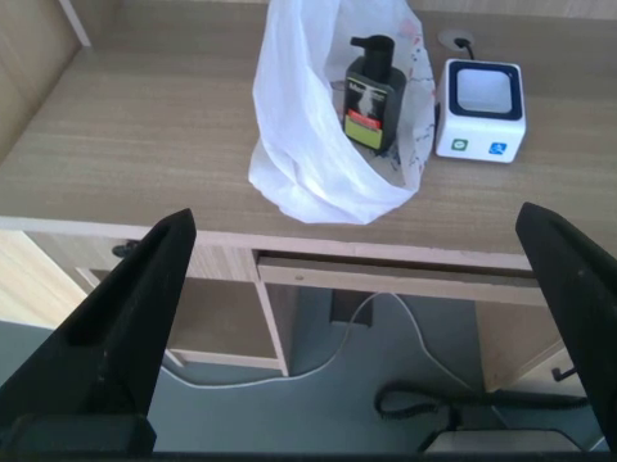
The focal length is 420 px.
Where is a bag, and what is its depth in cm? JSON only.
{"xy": [315, 153], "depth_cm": 38.2}
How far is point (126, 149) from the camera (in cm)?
51.7
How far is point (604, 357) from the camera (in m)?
0.09
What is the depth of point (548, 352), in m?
0.73
